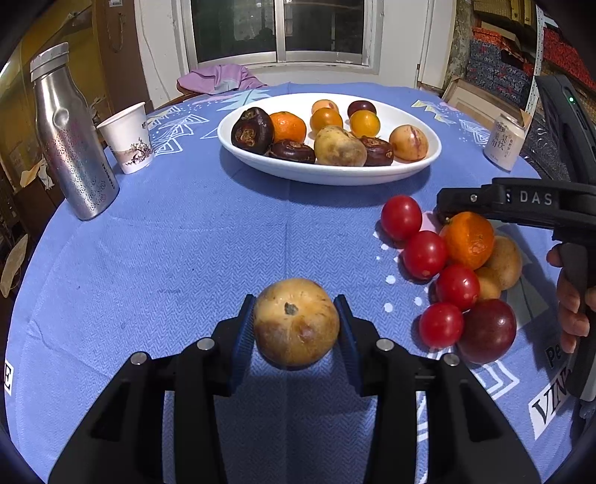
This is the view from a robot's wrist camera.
Question: If you trim the photo inward from its left edge, which gets cut off first, the mandarin @ <466, 240> or the paper cup?
Answer: the paper cup

Question: Suppose the paper cup and the tan round fruit @ <296, 322> switched positions. On which side of the tan round fruit @ <296, 322> would the paper cup then be, right or left?
Answer: right

Question: To help a person at the camera spot the tan round fruit @ <296, 322>, should I tell them it's right or left of the mandarin @ <466, 240>?
Answer: left

